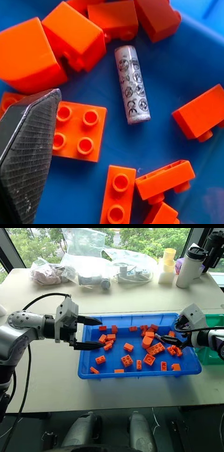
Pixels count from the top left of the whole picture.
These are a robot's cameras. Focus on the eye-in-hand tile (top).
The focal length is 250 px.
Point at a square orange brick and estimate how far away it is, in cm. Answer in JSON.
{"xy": [75, 38], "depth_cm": 14.2}
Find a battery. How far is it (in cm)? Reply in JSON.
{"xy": [133, 84], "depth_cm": 15.0}
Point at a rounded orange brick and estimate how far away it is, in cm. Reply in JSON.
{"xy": [20, 58], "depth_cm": 13.1}
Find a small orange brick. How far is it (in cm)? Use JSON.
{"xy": [203, 112], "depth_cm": 14.5}
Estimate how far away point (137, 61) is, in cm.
15.8
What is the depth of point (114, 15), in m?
0.163
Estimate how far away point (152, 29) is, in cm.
16.5
